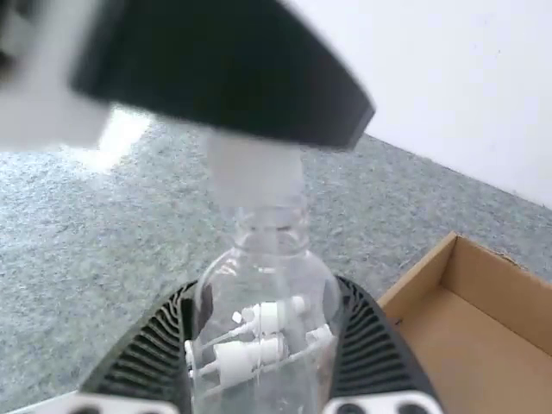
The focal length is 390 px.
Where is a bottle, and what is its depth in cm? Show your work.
Location: (261, 348)
Edges: (195, 299), (341, 299)
Size in pixels = 341 - 195 = 146 px
Physical size ≈ 4.3 cm
Distance = focal length · physical size / size in pixels = 390 · 4.3 / 146 = 11.5 cm
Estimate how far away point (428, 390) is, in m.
0.080
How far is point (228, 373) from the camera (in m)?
0.110
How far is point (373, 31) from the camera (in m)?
0.492
